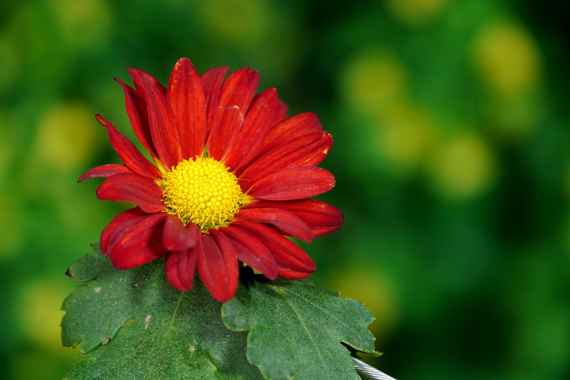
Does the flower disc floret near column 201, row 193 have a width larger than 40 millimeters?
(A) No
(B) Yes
A
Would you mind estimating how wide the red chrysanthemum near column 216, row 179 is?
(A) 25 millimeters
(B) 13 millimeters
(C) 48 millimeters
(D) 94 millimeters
C
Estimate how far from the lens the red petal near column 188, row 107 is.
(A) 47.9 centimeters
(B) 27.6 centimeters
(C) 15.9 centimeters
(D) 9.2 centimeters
C
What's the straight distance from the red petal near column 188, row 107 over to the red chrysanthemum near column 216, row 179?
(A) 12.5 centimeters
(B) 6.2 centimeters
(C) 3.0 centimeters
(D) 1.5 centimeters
D
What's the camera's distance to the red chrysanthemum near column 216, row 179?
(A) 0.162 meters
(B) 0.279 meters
A
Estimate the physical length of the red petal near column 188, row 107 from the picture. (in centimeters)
1.9 centimeters.
